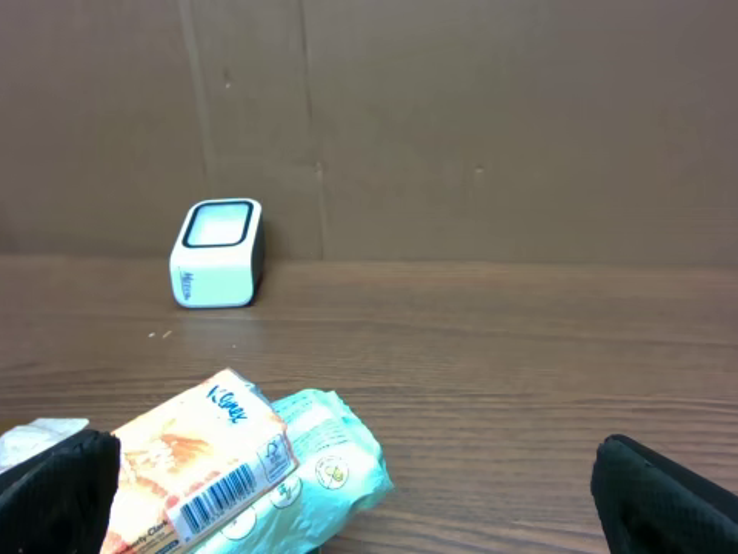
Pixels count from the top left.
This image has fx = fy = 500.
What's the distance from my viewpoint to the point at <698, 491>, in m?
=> approx. 0.070 m
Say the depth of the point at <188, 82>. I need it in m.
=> approx. 0.590 m
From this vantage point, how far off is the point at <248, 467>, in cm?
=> approx. 17.5 cm
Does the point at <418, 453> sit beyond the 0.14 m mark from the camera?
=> yep
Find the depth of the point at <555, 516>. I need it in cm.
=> approx. 29.4 cm
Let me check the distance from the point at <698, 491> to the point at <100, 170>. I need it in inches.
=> approx. 29.1 in
